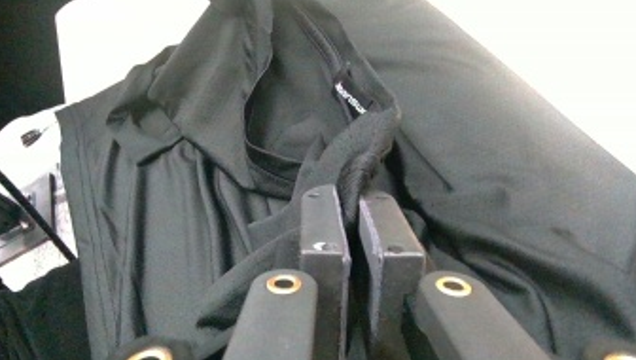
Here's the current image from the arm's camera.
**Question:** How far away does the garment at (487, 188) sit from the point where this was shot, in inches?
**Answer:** 8.0 in from the camera.

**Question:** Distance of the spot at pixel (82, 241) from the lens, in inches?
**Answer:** The camera is 9.8 in from the spot at pixel (82, 241).

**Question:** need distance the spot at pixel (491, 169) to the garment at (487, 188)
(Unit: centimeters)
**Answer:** About 1.1 cm.

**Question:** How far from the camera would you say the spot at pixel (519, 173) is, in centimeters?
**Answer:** The spot at pixel (519, 173) sits about 20.3 cm away.

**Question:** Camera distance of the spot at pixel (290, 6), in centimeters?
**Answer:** Maybe 21.0 cm.

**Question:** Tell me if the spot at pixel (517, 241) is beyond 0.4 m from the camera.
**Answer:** no

